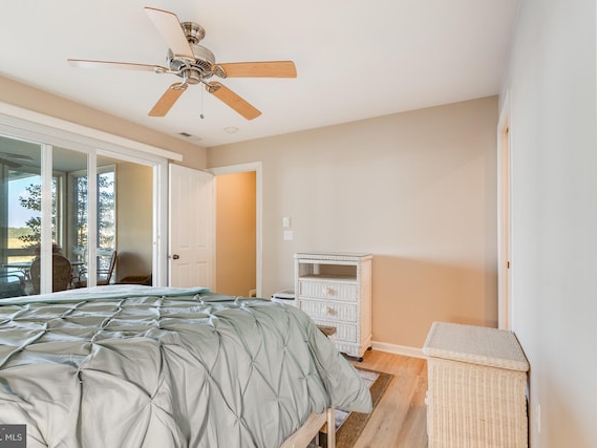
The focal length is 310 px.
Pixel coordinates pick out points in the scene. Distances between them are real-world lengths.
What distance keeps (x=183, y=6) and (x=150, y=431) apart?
2.00 metres

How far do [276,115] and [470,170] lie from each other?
1991mm

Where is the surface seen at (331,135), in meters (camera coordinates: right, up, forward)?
(0.37, 1.03, 3.68)

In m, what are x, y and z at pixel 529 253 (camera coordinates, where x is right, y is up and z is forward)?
(1.06, -0.14, 1.48)

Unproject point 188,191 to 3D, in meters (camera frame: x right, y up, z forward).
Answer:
(-1.46, 0.43, 4.12)

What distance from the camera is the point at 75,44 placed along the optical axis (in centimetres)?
206

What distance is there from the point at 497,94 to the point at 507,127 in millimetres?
622

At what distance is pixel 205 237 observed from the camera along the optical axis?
438 cm

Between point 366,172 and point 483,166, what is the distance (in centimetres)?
108

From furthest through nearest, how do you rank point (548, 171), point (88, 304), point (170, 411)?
point (88, 304) → point (548, 171) → point (170, 411)

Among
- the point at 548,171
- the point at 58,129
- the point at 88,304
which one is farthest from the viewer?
the point at 58,129

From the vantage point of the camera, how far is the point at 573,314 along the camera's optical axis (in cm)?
90

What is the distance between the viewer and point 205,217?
4392mm

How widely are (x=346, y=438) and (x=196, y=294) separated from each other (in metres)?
1.25

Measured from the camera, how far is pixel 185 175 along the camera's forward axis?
408cm

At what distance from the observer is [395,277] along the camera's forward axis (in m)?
3.29

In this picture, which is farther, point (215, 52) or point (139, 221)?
point (139, 221)

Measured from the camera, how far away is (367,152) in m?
3.47

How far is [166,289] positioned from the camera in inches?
82.7

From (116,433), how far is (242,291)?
4397 millimetres

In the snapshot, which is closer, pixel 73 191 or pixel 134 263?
pixel 73 191

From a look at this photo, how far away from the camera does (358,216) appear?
3.50 meters
